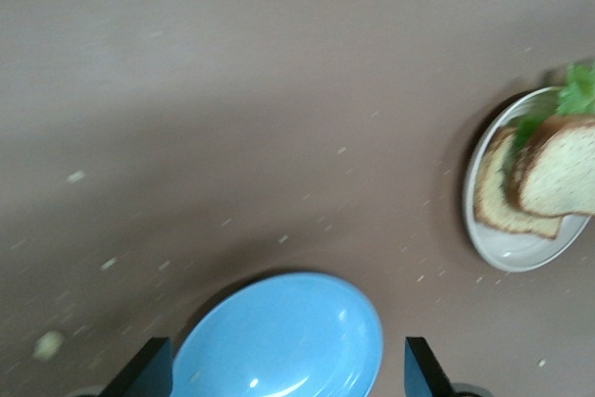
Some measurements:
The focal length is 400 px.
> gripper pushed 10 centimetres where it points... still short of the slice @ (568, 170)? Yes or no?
Yes
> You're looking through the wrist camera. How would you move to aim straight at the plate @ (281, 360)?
2.2 centimetres left and 11.4 centimetres down to line up with the plate @ (281, 360).
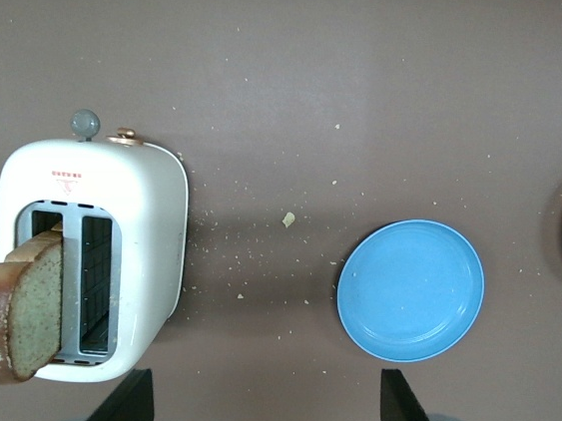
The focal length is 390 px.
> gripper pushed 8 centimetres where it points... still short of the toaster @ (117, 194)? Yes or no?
Yes
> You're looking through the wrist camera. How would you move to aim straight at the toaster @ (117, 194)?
13.7 centimetres left and 7.9 centimetres up to line up with the toaster @ (117, 194).
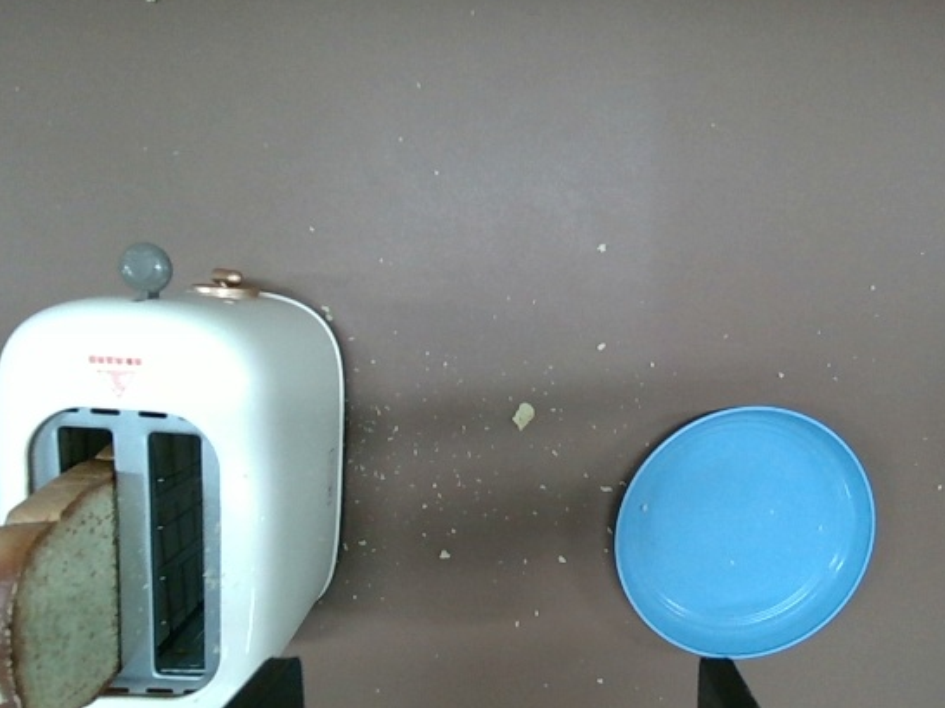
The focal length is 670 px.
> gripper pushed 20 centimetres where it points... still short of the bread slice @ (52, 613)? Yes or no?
No
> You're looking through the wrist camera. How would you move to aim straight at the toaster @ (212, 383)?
14.7 centimetres left and 6.5 centimetres up to line up with the toaster @ (212, 383).
